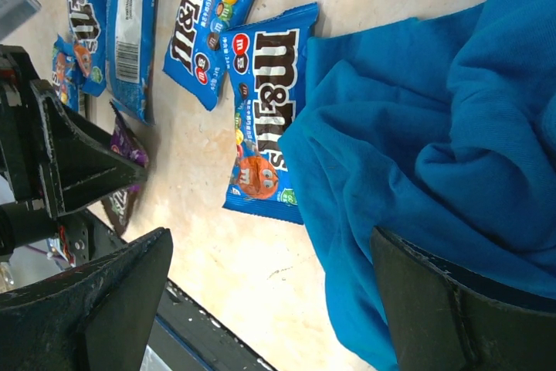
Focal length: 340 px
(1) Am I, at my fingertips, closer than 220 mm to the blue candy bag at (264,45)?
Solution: yes
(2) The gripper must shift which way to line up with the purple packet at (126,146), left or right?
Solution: left
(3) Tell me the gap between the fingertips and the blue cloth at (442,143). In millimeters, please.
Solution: 81 mm
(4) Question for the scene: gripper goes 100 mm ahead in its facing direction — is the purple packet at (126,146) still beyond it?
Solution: yes
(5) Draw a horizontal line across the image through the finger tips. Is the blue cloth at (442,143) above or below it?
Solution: above
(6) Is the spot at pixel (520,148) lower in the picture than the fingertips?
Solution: no
